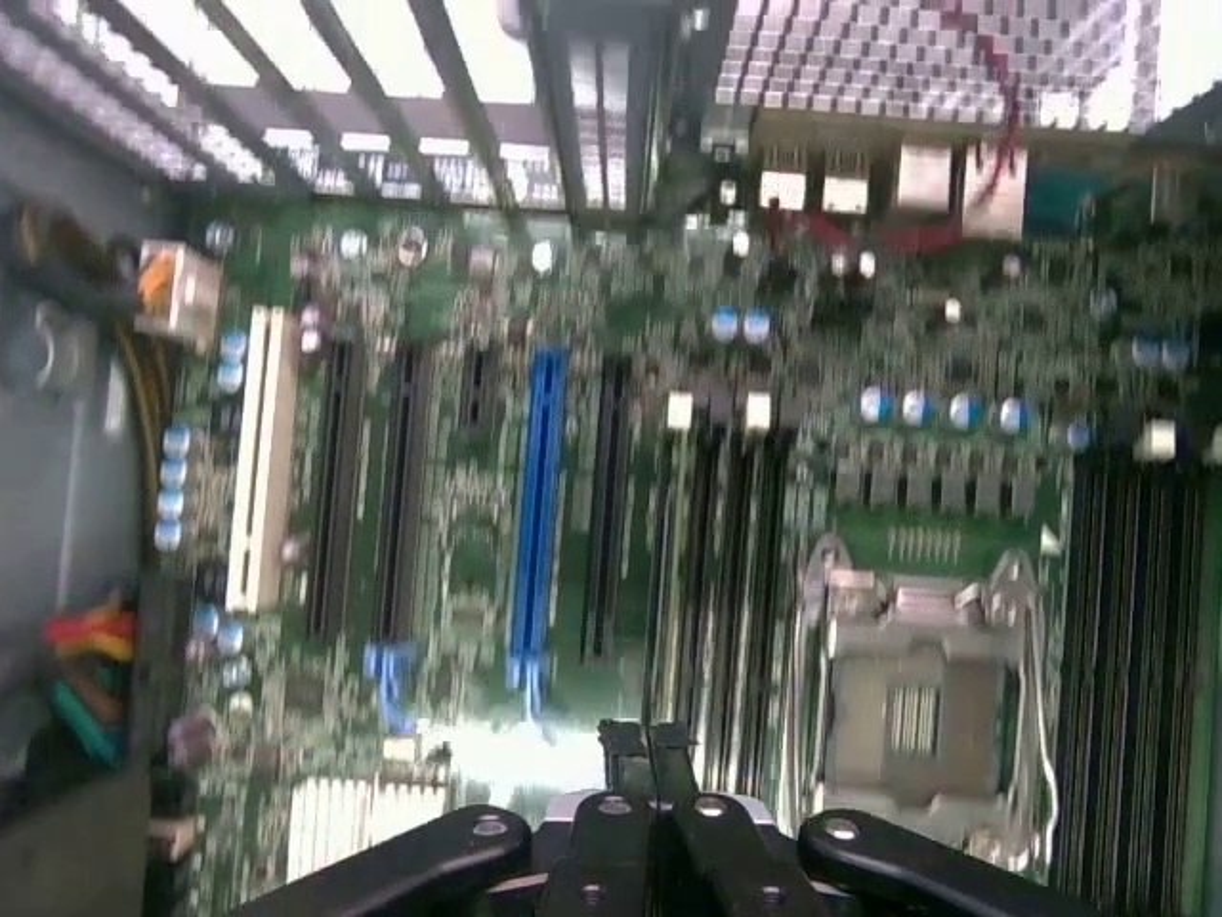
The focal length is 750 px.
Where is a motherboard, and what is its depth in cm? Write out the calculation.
Position in the image: (503, 495)
Edge pixels: (164, 551), (1064, 596)
Span in pixels = sqrt((1064 - 164)^2 + (596 - 551)^2) = 901 px
Physical span ≈ 27.2 cm
Distance from the camera = focal length * physical span / span in pixels = 750 * 27.2 / 901 = 22.6 cm
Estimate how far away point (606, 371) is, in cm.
22.3
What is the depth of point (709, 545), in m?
0.225
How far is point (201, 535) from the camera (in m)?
0.227
